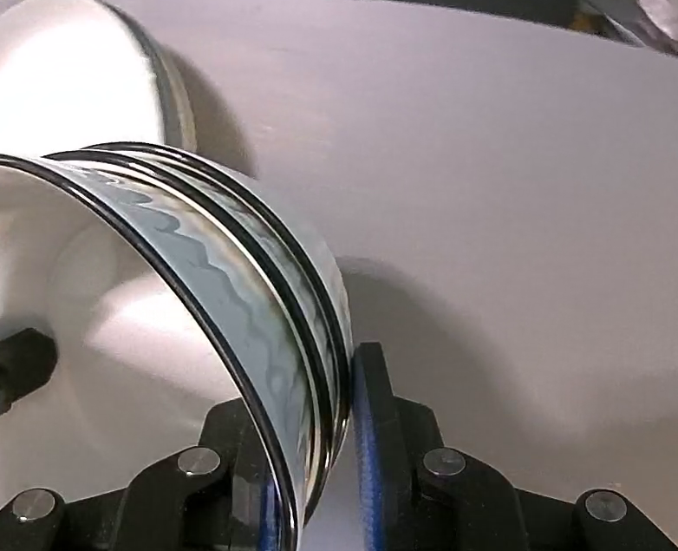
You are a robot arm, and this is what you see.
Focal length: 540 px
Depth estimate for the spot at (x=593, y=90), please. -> 19.8 cm
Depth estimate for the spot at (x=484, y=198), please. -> 21.6 cm
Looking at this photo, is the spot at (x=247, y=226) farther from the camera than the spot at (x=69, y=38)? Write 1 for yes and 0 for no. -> 0
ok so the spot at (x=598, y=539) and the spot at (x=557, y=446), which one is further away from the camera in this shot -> The spot at (x=557, y=446)
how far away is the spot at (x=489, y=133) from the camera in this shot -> 21.1 cm
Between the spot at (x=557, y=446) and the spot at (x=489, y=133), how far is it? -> 14.4 cm
